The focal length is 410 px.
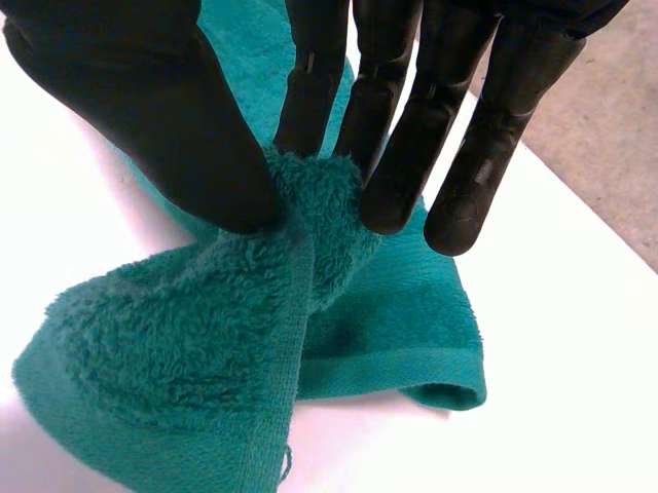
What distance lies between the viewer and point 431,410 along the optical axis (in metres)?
0.228

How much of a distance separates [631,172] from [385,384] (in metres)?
0.602

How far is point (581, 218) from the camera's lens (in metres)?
0.571

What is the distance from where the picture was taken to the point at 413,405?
0.737 feet

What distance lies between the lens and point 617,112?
573mm

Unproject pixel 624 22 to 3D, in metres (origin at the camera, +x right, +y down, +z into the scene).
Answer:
(0.400, -0.296, 0.537)

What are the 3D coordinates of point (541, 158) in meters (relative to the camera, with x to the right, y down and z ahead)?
(0.348, -0.136, 0.649)

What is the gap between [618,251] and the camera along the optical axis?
1.849 ft

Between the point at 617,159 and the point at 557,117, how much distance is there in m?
0.105

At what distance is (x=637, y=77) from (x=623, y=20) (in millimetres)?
78

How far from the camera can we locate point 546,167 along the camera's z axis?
632mm

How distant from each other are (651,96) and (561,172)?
0.145m

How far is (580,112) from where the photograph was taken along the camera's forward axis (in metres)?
0.600

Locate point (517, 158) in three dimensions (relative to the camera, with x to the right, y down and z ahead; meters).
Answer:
(0.287, -0.126, 0.602)

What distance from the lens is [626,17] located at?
53.4 centimetres

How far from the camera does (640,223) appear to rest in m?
0.604
